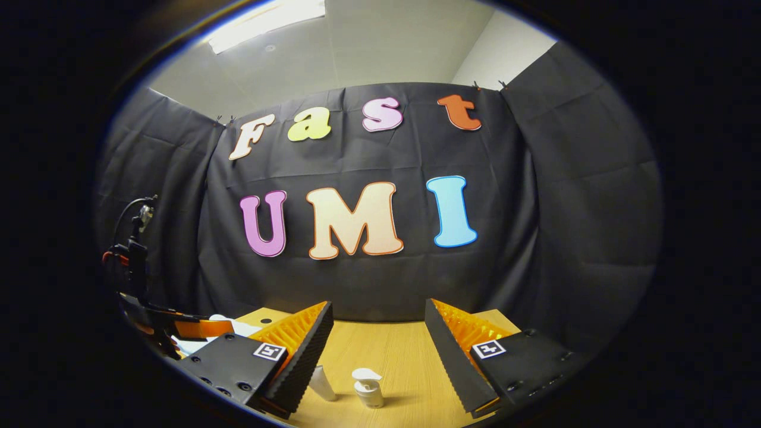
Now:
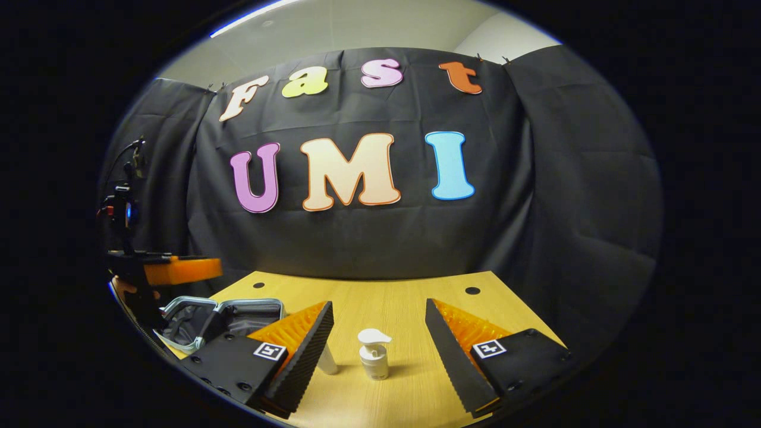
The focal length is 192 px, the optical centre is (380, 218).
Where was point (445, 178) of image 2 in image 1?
[447, 225]
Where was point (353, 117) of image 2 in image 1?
[356, 165]
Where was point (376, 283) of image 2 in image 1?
[381, 327]
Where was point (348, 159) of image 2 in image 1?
[352, 210]
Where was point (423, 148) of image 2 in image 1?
[425, 195]
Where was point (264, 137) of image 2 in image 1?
[272, 183]
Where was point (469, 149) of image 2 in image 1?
[471, 193]
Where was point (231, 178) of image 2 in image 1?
[241, 220]
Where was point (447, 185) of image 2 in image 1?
[450, 232]
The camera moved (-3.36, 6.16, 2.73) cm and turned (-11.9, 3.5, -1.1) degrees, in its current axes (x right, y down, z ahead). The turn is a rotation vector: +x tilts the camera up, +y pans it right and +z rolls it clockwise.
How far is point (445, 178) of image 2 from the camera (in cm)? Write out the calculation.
In image 1: (447, 225)
Lens distortion: too large to triangulate
Estimated depth ~ 73.4 cm
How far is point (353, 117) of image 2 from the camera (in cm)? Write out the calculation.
In image 1: (356, 165)
Lens distortion: too large to triangulate
Estimated depth ~ 77.3 cm
